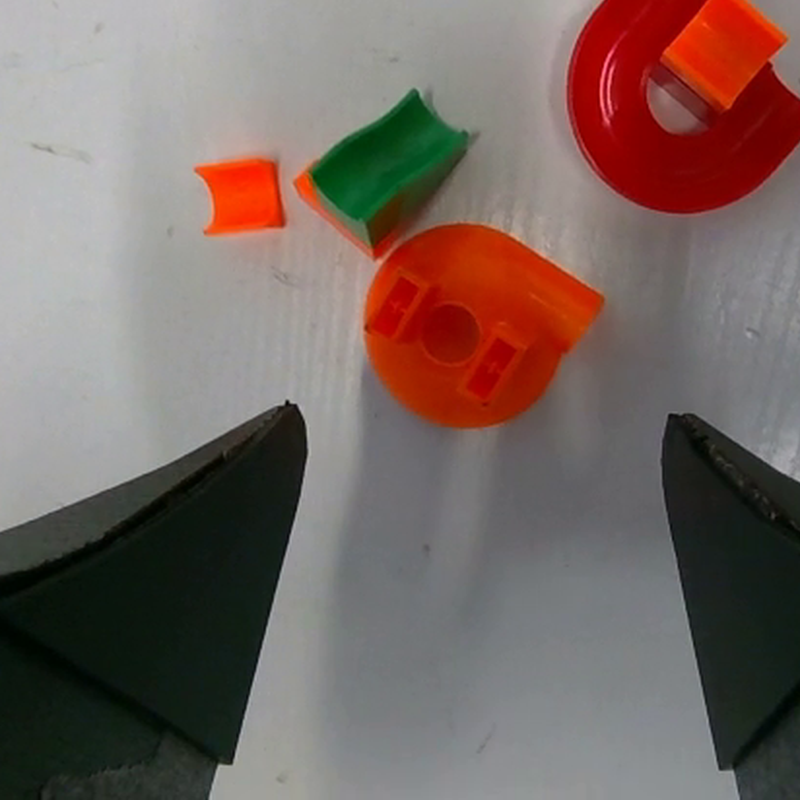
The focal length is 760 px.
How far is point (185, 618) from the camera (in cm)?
9.8
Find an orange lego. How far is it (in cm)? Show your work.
Location: (729, 41)
Opposite edges: (691, 86), (757, 9)
Apparent span = sqrt((757 - 691)^2 + (86 - 9)^2) = 101 px
Actual span ≈ 1.7 cm
Depth = focal length * actual span / apparent span = 760 * 1.7 / 101 = 12.8 cm
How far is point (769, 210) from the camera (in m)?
0.164
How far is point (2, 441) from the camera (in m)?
0.198
